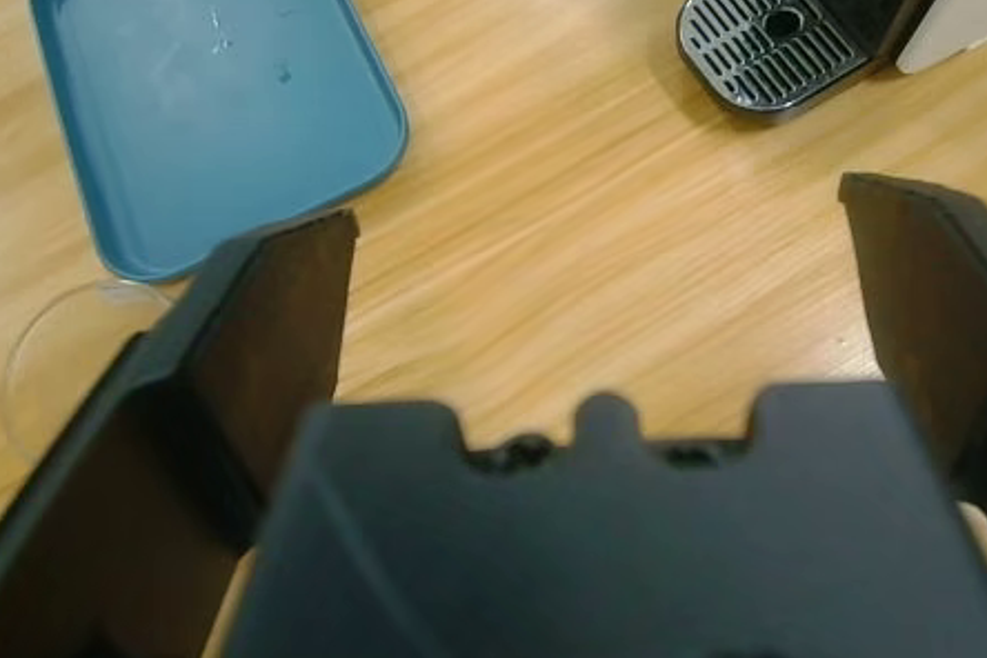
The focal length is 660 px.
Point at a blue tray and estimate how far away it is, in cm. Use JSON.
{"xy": [223, 90], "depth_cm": 36.7}
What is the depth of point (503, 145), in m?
0.350
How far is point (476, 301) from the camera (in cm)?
32.4
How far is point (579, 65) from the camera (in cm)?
36.2
